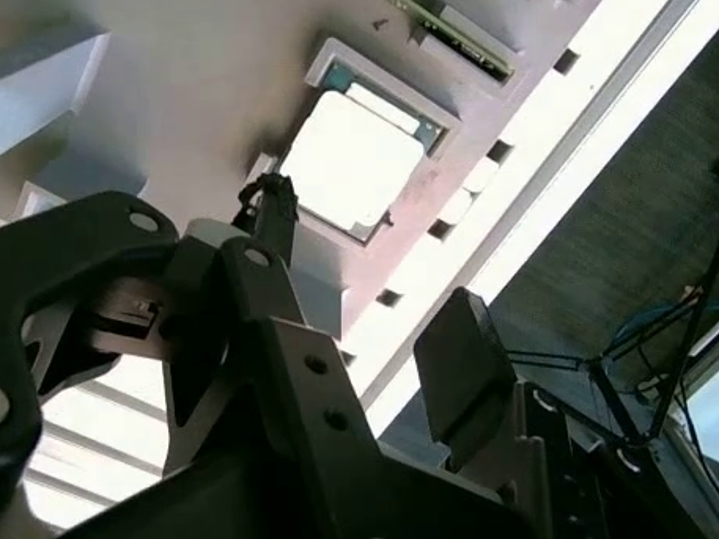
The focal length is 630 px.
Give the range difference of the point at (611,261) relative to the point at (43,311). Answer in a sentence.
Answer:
Along the optical axis, the point at (611,261) lies beyond the point at (43,311) by 1154 mm.
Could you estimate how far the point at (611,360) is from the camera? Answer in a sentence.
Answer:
The scene depth at the point at (611,360) is 1191 mm.
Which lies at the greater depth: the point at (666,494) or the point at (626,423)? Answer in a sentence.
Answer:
Between the point at (666,494) and the point at (626,423), the greater distance from the camera belongs to the point at (626,423).
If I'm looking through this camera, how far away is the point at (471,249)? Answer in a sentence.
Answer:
Relative to the camera, the point at (471,249) sits at a depth of 276 mm.
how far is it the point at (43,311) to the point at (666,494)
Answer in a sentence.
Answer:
The straight-line distance between the point at (43,311) and the point at (666,494) is 109 mm.
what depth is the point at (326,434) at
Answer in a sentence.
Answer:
The point at (326,434) lies at roughly 78 mm from the camera.
